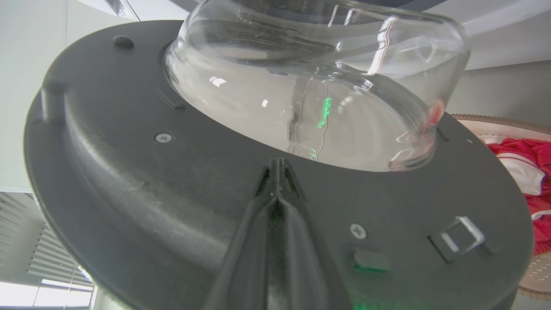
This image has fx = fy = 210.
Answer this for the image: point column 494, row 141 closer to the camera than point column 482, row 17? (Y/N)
N

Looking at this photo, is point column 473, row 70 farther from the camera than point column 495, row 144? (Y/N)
Y

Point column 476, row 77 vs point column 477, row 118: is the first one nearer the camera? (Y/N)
N

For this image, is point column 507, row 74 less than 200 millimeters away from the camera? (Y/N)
N

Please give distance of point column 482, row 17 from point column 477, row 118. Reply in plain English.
Best guess: 171 millimeters.

